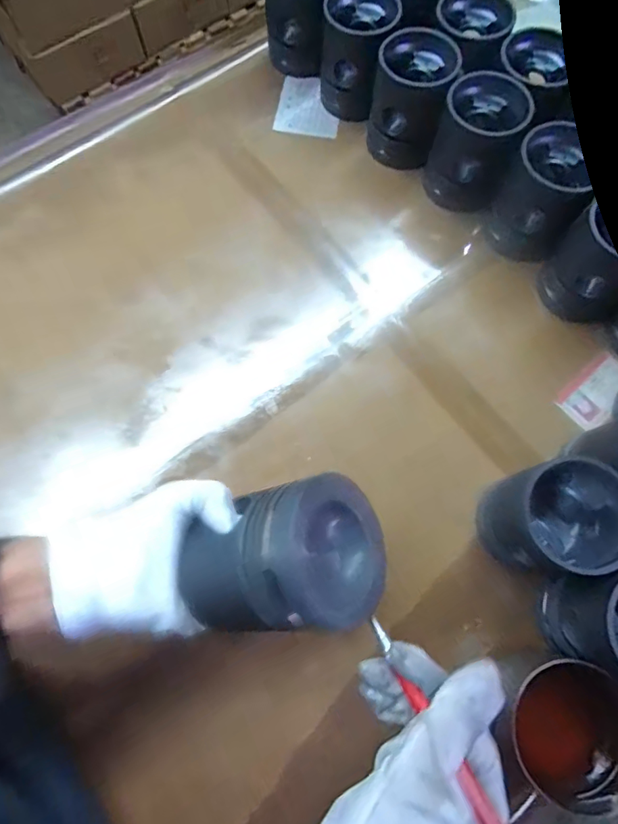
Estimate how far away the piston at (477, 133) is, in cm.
53.4
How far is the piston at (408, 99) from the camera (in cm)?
56.3
